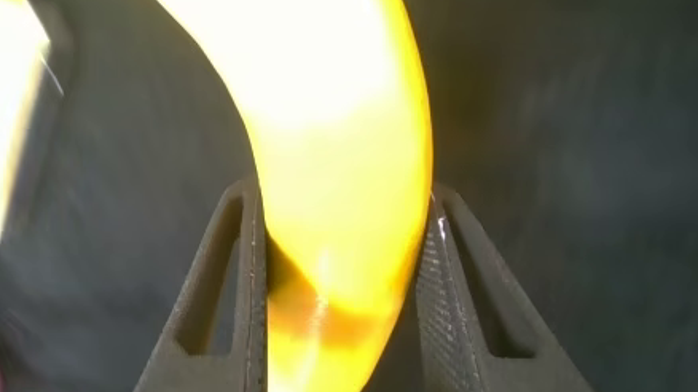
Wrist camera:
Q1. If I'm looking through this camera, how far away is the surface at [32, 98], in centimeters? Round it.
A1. ~20 centimeters

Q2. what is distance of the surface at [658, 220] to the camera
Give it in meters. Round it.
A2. ~0.20 meters

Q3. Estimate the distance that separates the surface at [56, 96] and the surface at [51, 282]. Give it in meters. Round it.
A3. ~0.09 meters

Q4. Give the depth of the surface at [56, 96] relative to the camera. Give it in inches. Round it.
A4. ~8 inches

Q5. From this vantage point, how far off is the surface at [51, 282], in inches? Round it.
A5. ~9 inches

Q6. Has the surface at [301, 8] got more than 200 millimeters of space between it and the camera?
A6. no

